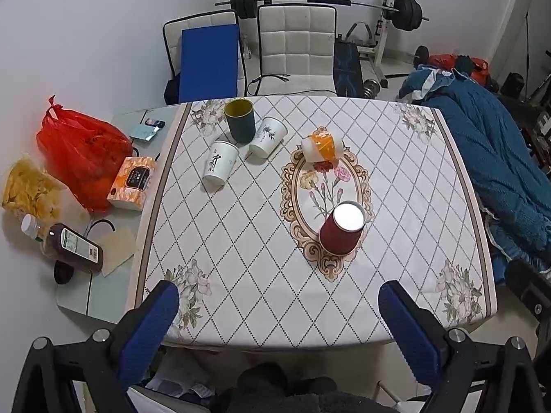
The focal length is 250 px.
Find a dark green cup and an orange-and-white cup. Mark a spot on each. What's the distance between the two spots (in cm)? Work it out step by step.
Dark green cup: at (239, 121), depth ≈ 57.3 cm
Orange-and-white cup: at (321, 147), depth ≈ 55.9 cm
Gap in the image plane ≈ 20.5 cm
Depth gap = 57.3 - 55.9 = 1.4 cm
Total distance = √(gap in the image plane² + depth gap²) = √(20.5² + 1.4²) = 20.5 cm
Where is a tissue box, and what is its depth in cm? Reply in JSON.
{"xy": [132, 182], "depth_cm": 54.5}
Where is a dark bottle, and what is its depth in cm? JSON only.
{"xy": [73, 248], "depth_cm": 39.8}
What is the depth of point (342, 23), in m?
1.840
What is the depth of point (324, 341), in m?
0.426
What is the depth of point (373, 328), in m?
0.429
